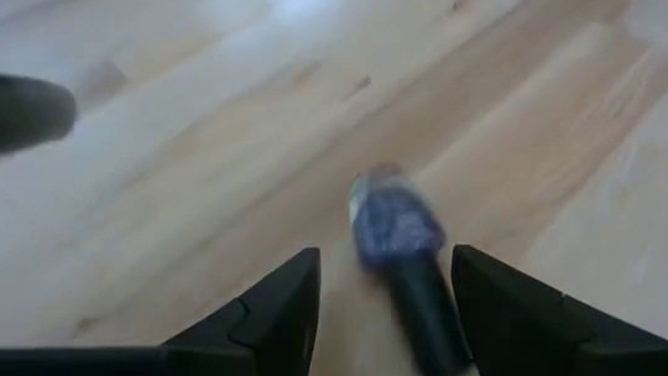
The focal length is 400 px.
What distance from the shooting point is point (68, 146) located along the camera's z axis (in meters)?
0.183

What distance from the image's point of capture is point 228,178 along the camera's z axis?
6.38 inches

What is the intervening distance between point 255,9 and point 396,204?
0.541 ft

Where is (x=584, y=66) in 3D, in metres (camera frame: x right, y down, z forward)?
(0.116, -0.056, 0.178)

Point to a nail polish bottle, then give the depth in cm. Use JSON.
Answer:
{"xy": [403, 250], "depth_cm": 12.3}

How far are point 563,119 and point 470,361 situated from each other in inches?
4.31

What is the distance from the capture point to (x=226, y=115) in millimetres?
184

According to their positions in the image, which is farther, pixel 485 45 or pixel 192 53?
pixel 192 53

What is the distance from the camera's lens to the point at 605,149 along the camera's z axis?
0.491ft

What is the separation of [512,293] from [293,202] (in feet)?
0.310

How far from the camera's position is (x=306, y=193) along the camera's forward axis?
0.504 feet

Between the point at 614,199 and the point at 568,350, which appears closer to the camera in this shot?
the point at 568,350

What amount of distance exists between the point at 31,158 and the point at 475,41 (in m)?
0.213

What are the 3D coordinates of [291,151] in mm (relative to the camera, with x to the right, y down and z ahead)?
(-17, -15, 167)

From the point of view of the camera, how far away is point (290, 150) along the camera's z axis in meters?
0.167

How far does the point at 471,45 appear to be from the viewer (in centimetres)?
19.5

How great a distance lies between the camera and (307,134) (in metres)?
0.172

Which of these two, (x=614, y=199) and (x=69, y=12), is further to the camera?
(x=69, y=12)
